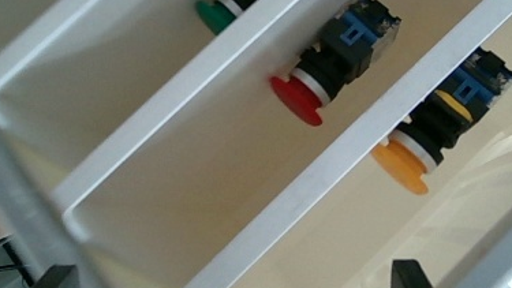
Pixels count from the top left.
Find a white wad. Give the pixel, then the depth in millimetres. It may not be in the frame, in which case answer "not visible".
not visible
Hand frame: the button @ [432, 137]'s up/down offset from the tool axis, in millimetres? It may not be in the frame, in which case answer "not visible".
It's 22 millimetres up.
